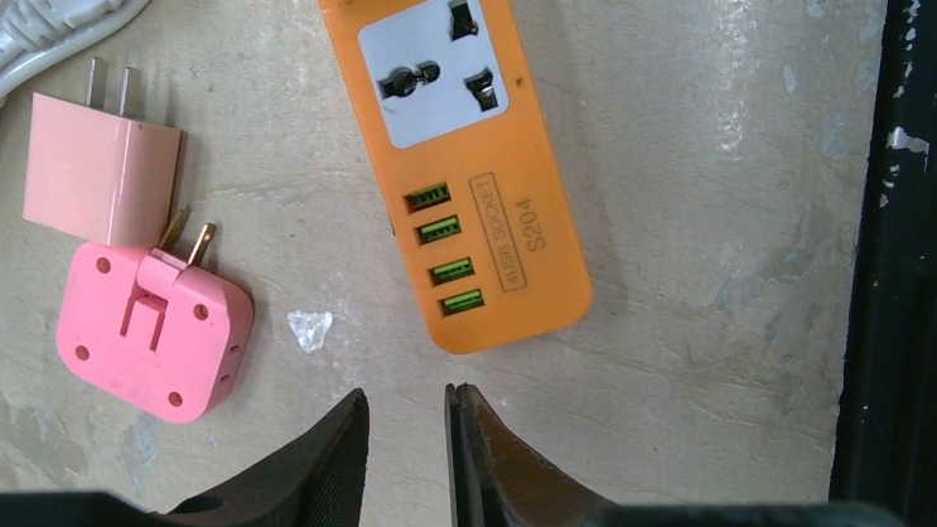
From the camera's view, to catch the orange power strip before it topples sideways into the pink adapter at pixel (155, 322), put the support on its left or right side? Left.
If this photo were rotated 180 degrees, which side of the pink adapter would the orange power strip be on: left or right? Left.
